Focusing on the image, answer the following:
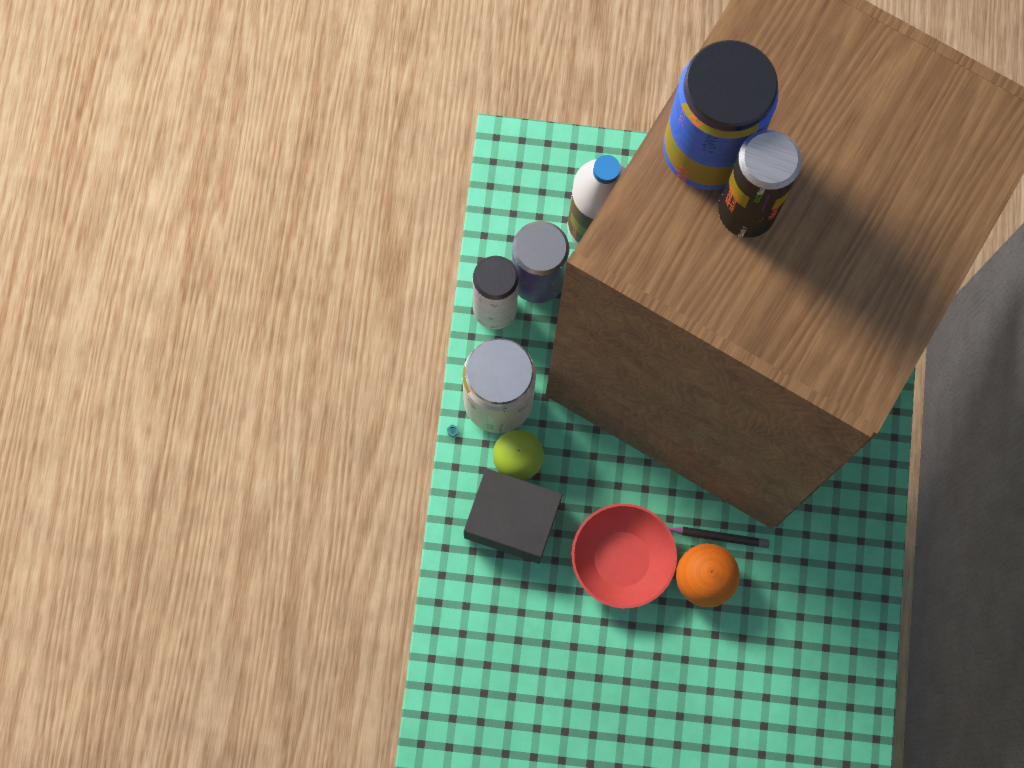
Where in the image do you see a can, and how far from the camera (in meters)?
(759, 183), 1.411 meters

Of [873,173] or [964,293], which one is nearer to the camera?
[873,173]

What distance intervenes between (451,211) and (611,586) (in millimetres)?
1021

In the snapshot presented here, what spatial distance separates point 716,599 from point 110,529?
1.16 meters

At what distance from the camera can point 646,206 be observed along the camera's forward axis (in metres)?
1.54

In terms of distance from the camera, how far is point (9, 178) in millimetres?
2827

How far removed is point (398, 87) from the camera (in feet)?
9.44

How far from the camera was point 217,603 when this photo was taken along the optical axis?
2.66 metres

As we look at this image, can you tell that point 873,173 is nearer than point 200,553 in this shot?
Yes

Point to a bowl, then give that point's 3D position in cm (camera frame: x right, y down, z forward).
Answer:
[624,555], at (13.2, 20.2, 198.9)

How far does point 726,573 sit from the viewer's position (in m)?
1.93

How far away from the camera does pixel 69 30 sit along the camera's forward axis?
9.489ft

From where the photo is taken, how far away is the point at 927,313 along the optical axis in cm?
152.4

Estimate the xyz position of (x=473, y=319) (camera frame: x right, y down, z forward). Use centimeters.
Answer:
(-4.7, -7.8, 205.9)

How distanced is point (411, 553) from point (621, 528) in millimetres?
759

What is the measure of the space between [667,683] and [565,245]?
520 mm

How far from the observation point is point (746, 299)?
152.4 cm

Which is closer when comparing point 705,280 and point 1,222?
point 705,280

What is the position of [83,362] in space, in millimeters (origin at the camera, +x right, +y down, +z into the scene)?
(-697, -35, 2753)
